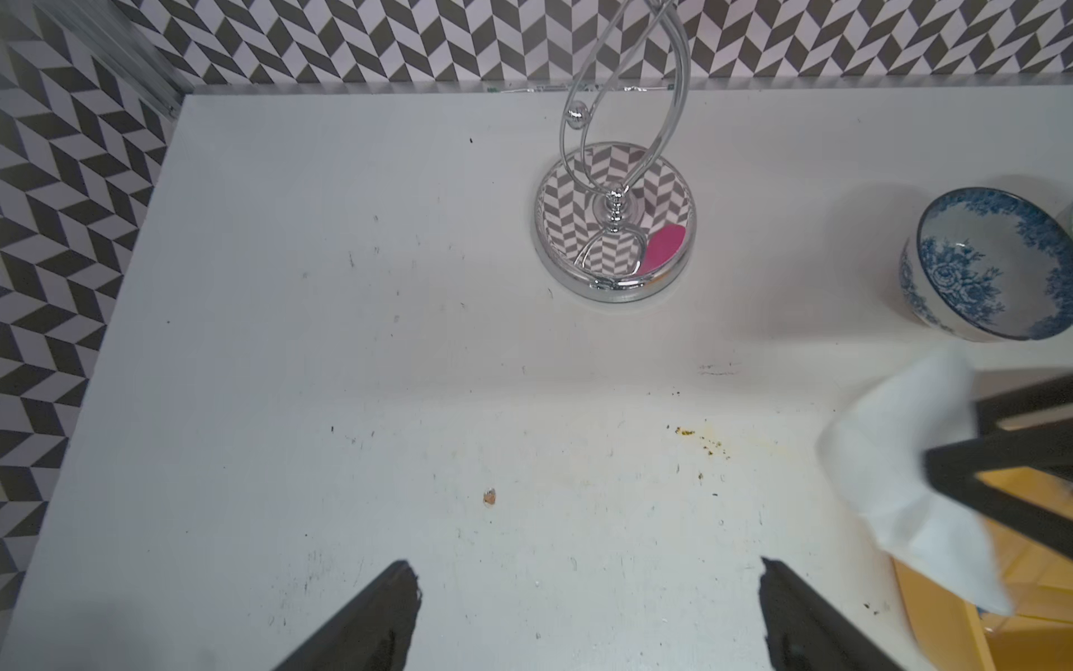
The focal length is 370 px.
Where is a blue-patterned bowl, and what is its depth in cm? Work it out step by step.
Location: (987, 261)
Edge pixels: (985, 187), (985, 342)
Apparent size = 342 - 187 = 155 px
Physical size ≈ 12.0 cm
Distance = focal length · physical size / apparent size = 370 · 12.0 / 155 = 28.6 cm
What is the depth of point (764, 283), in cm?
33.6
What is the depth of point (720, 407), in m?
0.30
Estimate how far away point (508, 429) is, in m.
0.30
